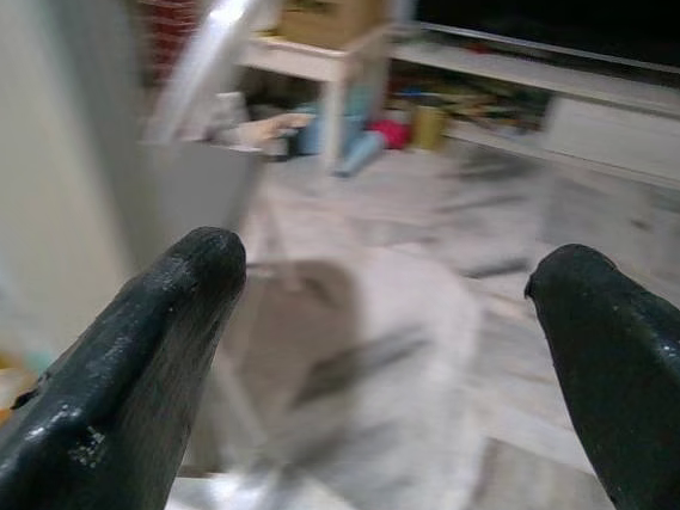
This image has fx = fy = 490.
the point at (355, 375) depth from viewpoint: 998 mm
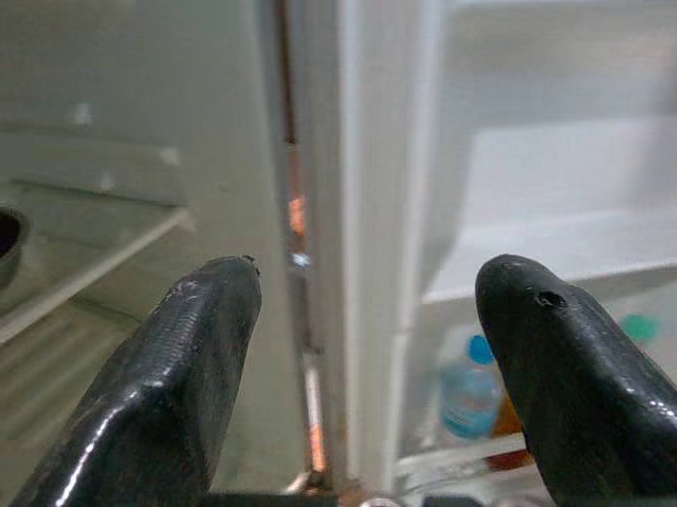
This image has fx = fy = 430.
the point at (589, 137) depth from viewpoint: 350 mm
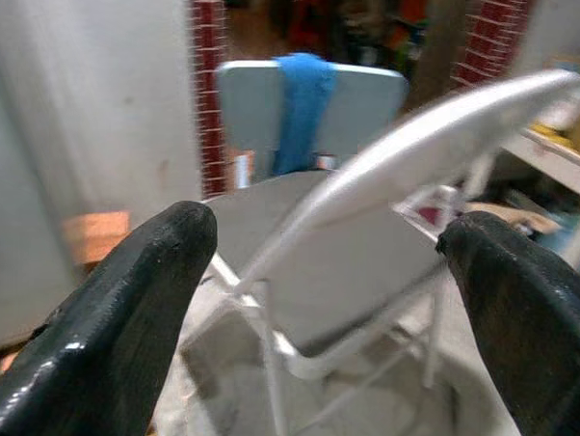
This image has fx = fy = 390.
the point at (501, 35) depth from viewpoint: 1155 mm
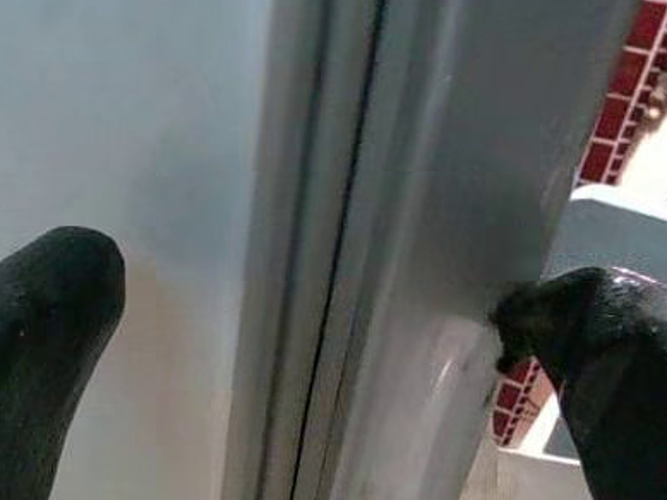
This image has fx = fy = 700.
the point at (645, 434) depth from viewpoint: 80 mm
